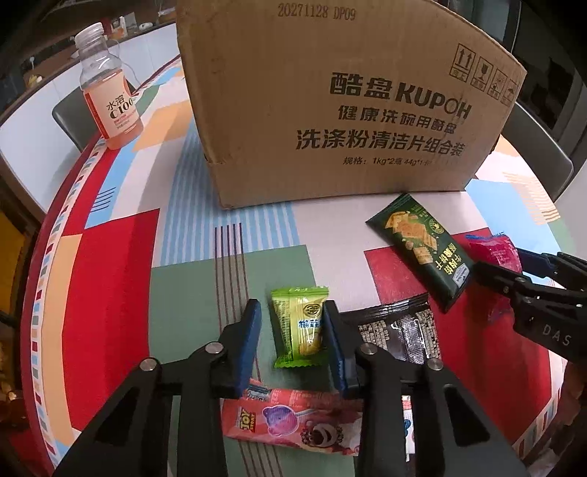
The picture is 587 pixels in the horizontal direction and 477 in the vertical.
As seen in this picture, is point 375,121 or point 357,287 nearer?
point 375,121

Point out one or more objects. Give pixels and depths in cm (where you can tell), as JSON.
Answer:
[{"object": "green candy packet", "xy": [299, 326], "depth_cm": 11.2}, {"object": "cardboard box", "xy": [348, 110], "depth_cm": 9.9}, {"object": "pink lollipop-printed packet", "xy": [293, 422], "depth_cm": 8.3}, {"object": "orange drink bottle", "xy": [110, 99]}]

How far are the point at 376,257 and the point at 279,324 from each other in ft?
0.257

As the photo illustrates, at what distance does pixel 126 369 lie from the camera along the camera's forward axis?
10.2cm

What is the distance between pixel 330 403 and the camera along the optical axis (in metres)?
0.085

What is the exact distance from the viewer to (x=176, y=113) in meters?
0.254

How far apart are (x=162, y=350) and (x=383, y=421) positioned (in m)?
0.124

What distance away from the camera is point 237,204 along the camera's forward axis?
151mm

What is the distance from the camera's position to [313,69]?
0.077m

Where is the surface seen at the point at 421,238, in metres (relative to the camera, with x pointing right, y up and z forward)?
(0.092, 0.008, 0.140)

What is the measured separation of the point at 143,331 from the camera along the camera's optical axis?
0.116 meters

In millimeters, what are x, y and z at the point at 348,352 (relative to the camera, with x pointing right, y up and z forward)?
(22, -39, 77)

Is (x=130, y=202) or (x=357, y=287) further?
(x=130, y=202)

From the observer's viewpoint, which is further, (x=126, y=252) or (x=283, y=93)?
(x=126, y=252)

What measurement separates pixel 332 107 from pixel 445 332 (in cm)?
15.3

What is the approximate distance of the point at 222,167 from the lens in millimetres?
120

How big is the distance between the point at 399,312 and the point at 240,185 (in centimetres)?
12.1

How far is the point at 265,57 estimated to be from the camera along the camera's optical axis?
70mm
